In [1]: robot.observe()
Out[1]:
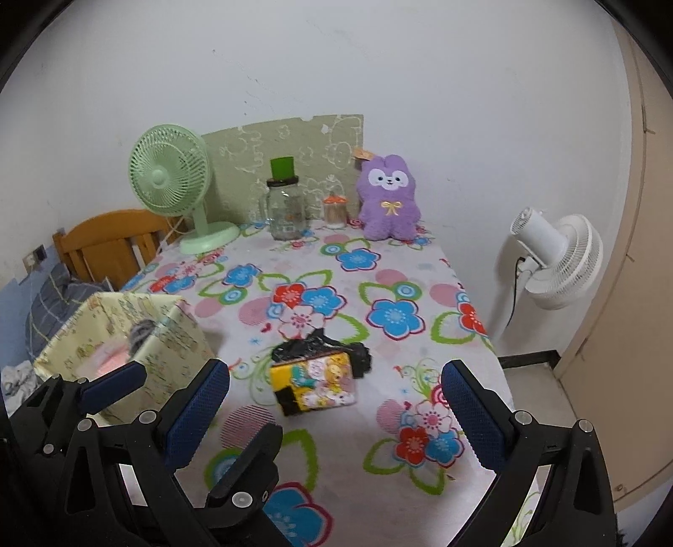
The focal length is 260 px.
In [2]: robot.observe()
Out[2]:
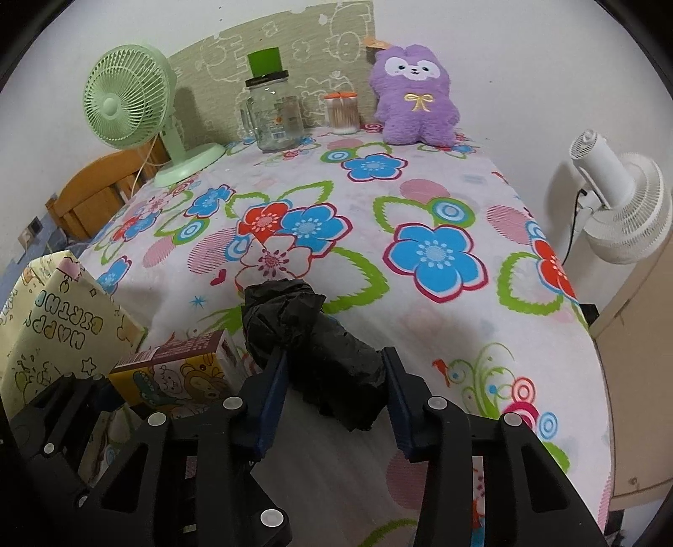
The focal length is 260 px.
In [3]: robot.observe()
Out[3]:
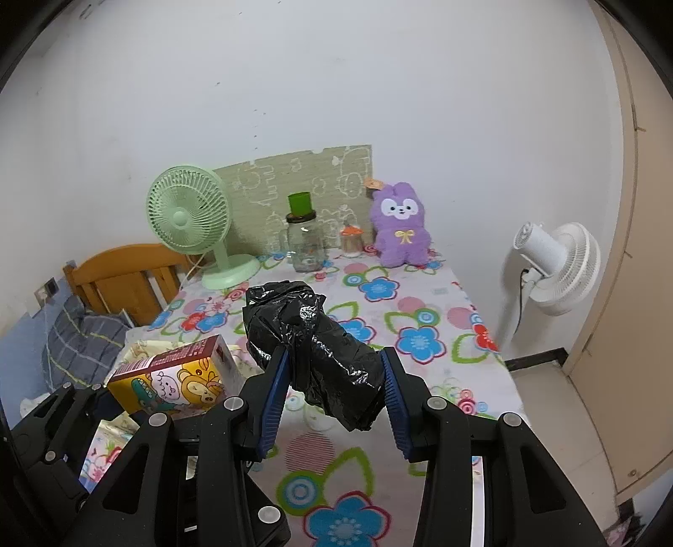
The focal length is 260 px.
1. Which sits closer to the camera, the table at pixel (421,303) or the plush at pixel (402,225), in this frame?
table
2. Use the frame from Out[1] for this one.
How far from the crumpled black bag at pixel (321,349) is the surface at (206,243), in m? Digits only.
0.460
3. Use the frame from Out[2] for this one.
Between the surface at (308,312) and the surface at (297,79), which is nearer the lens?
surface at (308,312)
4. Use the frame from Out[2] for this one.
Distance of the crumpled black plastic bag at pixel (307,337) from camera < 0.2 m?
Yes.
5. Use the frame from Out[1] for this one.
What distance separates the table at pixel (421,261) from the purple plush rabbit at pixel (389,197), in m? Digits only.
0.159
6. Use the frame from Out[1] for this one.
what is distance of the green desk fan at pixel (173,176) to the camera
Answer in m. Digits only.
0.416
